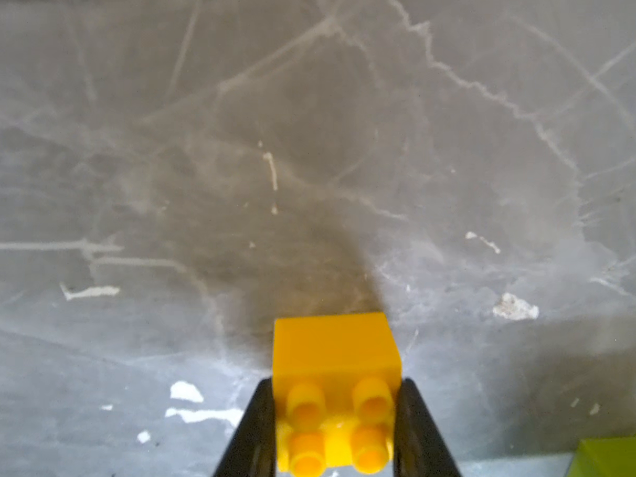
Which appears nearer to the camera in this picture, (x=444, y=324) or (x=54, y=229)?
(x=54, y=229)

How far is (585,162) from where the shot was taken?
0.09m

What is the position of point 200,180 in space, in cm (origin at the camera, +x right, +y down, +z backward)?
(-2.8, -1.3, -8.4)

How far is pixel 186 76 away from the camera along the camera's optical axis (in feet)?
0.24

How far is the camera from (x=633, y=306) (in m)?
0.11

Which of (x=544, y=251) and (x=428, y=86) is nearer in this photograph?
(x=428, y=86)

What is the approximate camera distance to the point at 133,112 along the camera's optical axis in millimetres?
77

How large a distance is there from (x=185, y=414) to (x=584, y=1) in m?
0.15

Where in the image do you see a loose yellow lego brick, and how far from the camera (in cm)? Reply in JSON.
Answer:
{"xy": [334, 359], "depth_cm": 9.1}

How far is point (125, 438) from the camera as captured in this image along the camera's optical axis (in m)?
0.12

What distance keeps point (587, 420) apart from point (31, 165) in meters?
0.19

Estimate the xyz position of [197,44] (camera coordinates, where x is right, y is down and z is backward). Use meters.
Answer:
(-0.026, -0.039, -0.072)

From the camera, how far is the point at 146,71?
0.07 metres

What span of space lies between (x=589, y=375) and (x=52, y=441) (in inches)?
6.80

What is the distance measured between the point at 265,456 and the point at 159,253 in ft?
0.17

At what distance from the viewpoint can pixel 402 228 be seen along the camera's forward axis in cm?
9.3

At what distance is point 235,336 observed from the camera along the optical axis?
0.10 m
